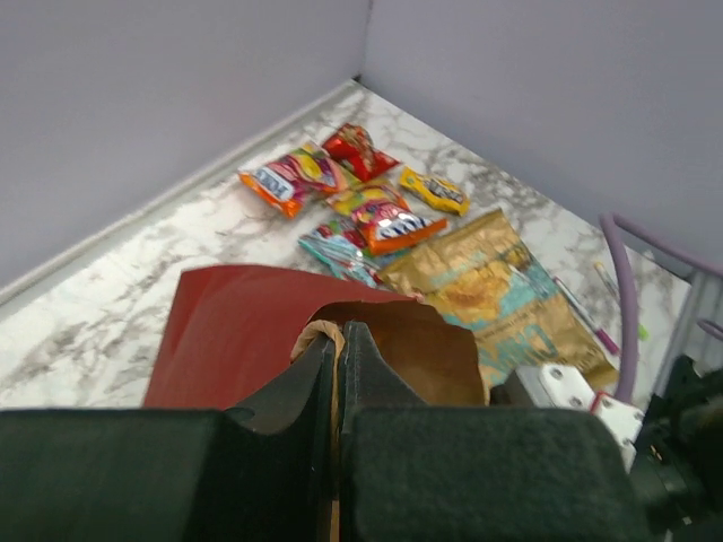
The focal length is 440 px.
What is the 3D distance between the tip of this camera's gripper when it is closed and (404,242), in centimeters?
46.8

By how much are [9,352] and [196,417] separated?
626 mm

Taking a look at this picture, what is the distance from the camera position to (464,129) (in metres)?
0.852

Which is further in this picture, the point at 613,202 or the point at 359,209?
the point at 613,202

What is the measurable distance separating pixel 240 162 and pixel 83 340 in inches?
14.30

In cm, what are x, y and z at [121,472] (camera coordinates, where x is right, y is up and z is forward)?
(-1.7, -1.3, 3.0)

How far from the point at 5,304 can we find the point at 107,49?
0.332 metres

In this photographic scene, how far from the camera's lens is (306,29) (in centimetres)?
72.2

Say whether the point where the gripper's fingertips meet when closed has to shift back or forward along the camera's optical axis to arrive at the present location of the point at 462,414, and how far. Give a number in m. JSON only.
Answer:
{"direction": "back", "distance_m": 0.116}

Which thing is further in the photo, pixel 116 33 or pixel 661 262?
pixel 661 262

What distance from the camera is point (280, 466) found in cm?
4.7

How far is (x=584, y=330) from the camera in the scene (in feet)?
1.892

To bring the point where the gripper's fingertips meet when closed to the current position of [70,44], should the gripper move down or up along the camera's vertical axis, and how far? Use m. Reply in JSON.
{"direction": "up", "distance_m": 0.256}

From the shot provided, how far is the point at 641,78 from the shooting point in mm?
631

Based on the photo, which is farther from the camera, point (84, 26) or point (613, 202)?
point (613, 202)

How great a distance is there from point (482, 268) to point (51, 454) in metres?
0.624

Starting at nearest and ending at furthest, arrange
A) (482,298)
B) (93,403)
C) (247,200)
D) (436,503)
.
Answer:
1. (436,503)
2. (93,403)
3. (482,298)
4. (247,200)

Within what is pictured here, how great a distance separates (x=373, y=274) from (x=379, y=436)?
0.583 meters

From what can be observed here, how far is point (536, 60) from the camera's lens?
27.79 inches

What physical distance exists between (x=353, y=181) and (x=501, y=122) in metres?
0.321

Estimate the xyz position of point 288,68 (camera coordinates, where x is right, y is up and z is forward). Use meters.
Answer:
(-0.130, 0.352, 0.743)

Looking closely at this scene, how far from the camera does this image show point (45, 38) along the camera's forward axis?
0.427m

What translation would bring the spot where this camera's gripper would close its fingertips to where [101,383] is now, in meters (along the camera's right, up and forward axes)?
(-0.297, -0.104, 0.355)

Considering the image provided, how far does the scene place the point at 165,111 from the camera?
591mm

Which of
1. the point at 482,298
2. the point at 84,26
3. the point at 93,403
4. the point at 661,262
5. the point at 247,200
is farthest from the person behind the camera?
the point at 661,262

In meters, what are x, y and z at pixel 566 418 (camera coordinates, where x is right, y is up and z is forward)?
(0.015, -0.011, 0.033)

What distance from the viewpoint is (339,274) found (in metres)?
0.617
